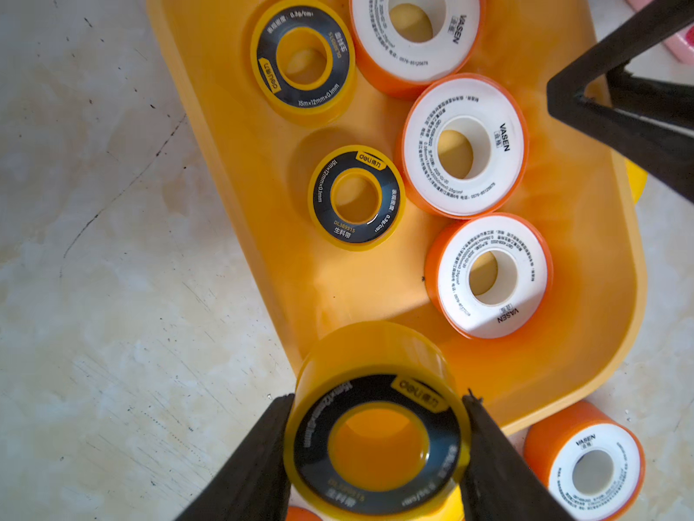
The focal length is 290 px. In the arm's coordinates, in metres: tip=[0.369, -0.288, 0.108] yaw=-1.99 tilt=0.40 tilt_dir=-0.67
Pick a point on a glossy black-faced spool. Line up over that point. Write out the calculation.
Glossy black-faced spool: at (371, 356)
Spot straight below the gripper: (371, 417)
Offset right in the image ≈ -0.002 m
Offset up in the image ≈ 0.026 m
Image right, in the arm's axes = (cos(yaw), sin(yaw)) = (cos(-1.99), sin(-1.99)) = (-0.407, -0.913)
Image up, in the arm's axes = (-sin(yaw), cos(yaw)) = (0.913, -0.407)
Move = offset right × image right + offset up × image up = -0.002 × (-0.407, -0.913) + 0.026 × (0.913, -0.407) = (0.025, -0.009) m
New position = tip + move = (0.369, -0.288) + (0.025, -0.009) = (0.394, -0.297) m
Length of the move = √(0.025² + (-0.009)²) = 0.027 m
Lined up to begin with (within 0.02 m)? 0.027 ≥ 0.02, so no
